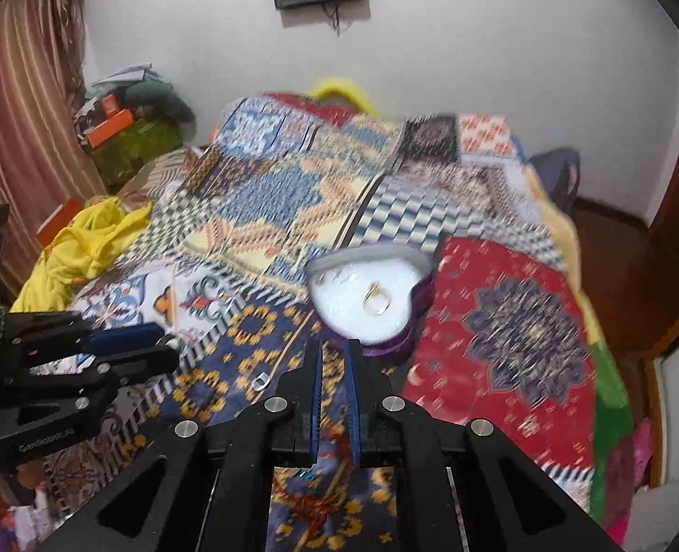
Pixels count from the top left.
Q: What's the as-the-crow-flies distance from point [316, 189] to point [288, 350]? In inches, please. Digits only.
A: 8.0
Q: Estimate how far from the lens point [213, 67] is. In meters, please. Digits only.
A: 1.141
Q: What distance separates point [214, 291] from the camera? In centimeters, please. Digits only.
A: 24.8
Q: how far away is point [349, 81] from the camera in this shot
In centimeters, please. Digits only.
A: 113.0
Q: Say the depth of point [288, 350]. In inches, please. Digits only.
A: 8.1
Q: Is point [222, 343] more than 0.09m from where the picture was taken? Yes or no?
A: yes
